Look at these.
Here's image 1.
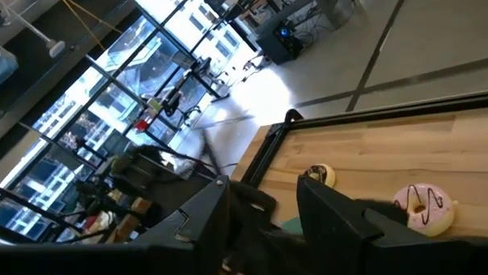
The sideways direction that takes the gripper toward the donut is right.
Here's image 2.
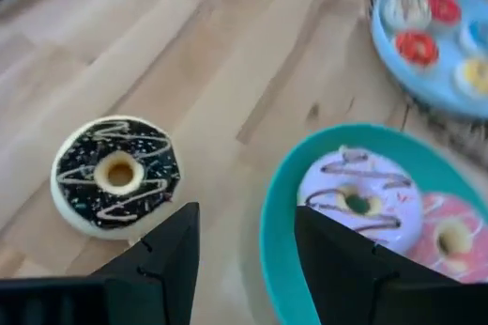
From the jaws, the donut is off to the right as seen in the photo.
